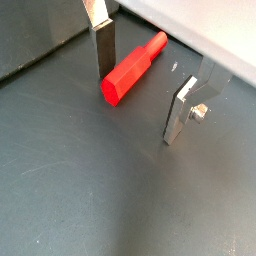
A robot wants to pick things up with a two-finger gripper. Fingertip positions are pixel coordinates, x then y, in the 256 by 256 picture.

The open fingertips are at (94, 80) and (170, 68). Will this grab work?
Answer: Yes

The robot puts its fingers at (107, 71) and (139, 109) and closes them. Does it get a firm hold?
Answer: Yes

